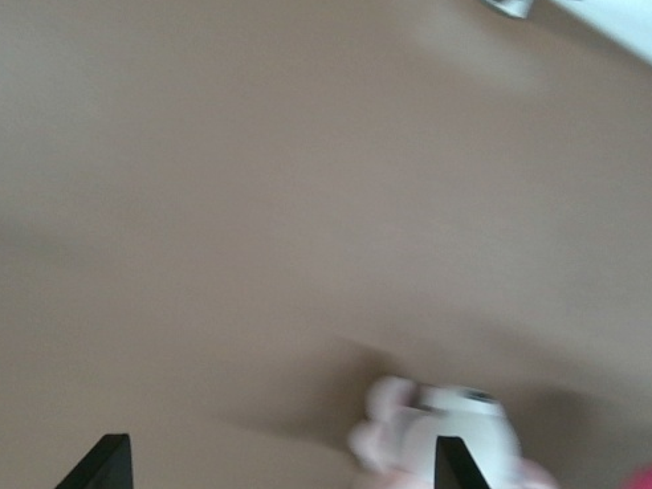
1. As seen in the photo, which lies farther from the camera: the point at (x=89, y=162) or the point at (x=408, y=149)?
the point at (x=408, y=149)
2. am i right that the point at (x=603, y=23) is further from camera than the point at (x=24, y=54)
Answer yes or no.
yes
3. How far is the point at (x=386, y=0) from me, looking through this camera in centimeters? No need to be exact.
51 centimetres
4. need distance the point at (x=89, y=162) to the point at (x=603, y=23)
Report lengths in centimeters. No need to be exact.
55 centimetres
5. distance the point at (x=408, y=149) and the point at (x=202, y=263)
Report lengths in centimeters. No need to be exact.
24 centimetres
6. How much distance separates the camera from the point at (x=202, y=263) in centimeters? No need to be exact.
49 centimetres
